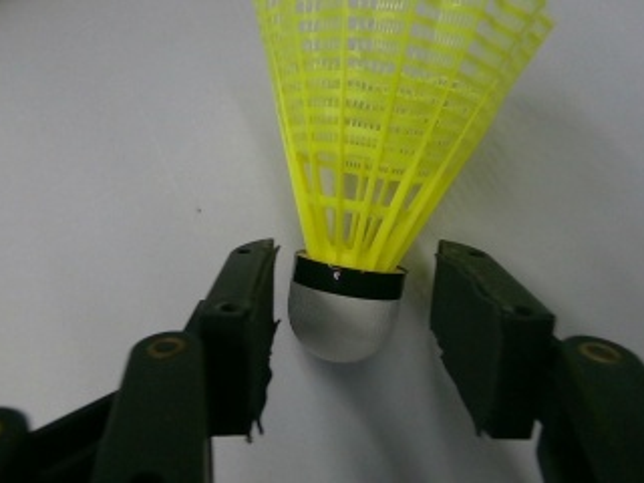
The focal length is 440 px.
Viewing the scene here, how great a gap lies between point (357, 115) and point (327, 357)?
49 mm

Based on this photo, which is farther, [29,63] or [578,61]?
[29,63]

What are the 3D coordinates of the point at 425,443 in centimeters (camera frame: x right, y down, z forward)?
(2.5, 4.9, 10.7)

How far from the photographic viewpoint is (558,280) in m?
0.11

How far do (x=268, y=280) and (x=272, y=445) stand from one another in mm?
50

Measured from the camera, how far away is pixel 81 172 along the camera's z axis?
14.1cm

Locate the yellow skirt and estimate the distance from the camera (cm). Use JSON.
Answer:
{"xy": [393, 121], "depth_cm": 8.8}

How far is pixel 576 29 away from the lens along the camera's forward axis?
0.413 feet

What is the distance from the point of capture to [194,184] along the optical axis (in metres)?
0.13

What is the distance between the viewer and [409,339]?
0.371ft

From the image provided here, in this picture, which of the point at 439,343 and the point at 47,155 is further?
the point at 47,155

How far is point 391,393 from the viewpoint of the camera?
0.362 ft

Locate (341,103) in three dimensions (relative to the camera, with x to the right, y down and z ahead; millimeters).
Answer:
(4, -28, 88)

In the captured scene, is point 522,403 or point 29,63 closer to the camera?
point 522,403

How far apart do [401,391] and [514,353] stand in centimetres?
4.8

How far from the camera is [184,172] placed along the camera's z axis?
13.5 centimetres

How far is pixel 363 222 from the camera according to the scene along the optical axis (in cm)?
8.2

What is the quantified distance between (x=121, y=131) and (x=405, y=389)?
118 mm
